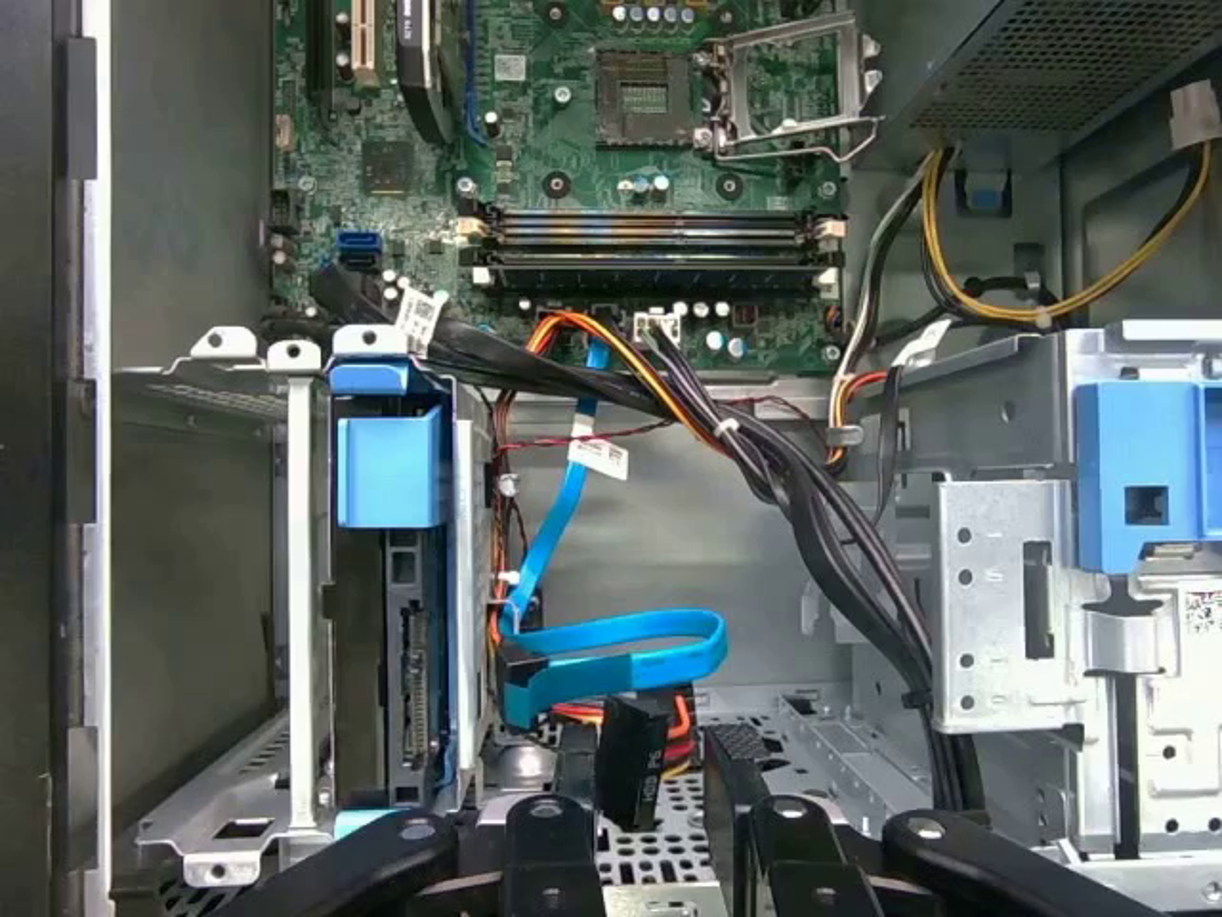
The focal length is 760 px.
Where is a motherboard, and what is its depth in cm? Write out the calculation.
Pixel: (520, 157)
Edges: (273, 171), (840, 187)
Span in pixels = √((840 - 273)² + (187 - 171)²) = 567 px
Physical span ≈ 24.2 cm
Depth = focal length · physical span / span in pixels = 760 · 24.2 / 567 = 32.4 cm
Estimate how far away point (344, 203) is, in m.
0.318
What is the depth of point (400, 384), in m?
0.175
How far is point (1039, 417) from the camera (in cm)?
19.6
